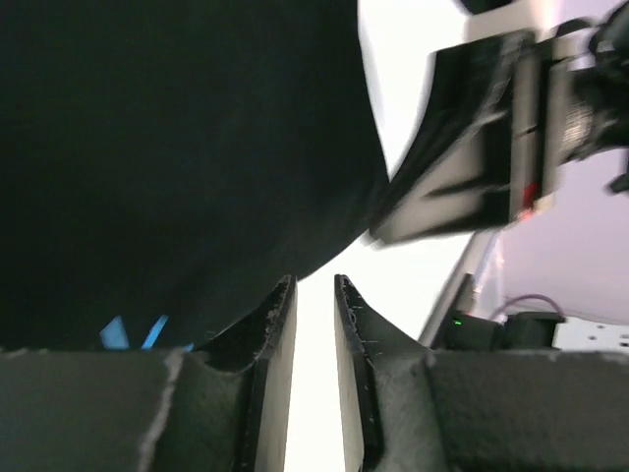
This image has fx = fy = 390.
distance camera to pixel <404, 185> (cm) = 20.7
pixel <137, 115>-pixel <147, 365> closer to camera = pixel <147, 365>
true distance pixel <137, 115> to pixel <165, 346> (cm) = 10.5
